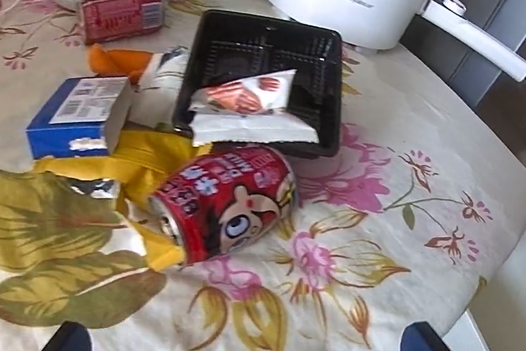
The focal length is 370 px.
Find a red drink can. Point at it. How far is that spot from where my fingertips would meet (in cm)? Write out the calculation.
Where the fingertips would meet: at (243, 318), depth ≈ 13.1 cm
Red drink can: at (228, 211), depth ≈ 20.8 cm
Ahead = object depth - fingertip depth = 20.8 - 13.1 = 7.7 cm
Right of the fingertips ≈ -0.9 cm
Down from the fingertips ≈ -4.1 cm
Distance = √(ahead² + right² + down²) = √(7.7² + (-0.9)² + (-4.1)²) = 8.8 cm
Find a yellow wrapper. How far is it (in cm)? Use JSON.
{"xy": [141, 156], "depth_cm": 23.8}
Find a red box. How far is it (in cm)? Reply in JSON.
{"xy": [123, 12], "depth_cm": 30.7}
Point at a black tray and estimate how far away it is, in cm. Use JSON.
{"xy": [263, 50], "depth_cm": 28.2}
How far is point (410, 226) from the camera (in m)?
0.285
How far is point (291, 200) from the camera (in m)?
0.235
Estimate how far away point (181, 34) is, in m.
0.364
